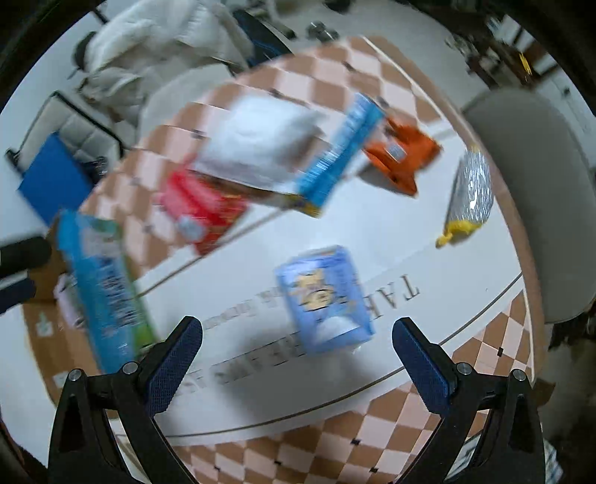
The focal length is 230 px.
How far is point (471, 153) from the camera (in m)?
0.203
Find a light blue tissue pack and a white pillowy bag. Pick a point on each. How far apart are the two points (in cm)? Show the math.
Light blue tissue pack: at (319, 286), depth ≈ 21.0 cm
White pillowy bag: at (255, 145), depth ≈ 20.2 cm
Difference in the image plane ≈ 14.8 cm
Depth difference = 21.0 − 20.2 = 0.8 cm
Distance = √(difference in the image plane² + depth difference²) = √(14.8² + 0.8²) = 14.8 cm
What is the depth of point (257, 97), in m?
0.209
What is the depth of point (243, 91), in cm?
26.0
